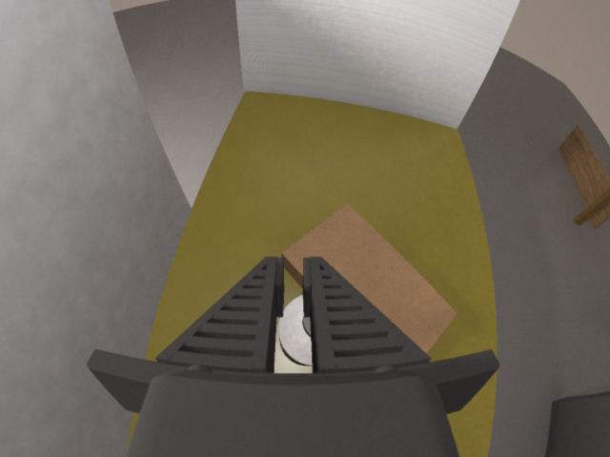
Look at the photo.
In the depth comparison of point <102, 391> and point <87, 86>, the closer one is point <87, 86>.
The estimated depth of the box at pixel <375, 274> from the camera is 33.3 cm.
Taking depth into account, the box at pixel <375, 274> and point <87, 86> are 64.1 cm apart.
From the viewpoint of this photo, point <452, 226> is 42.9 cm away.
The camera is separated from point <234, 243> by 38.6 cm.
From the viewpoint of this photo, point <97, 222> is 52.6 cm away.
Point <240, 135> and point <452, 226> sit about 41.5 cm from each other.
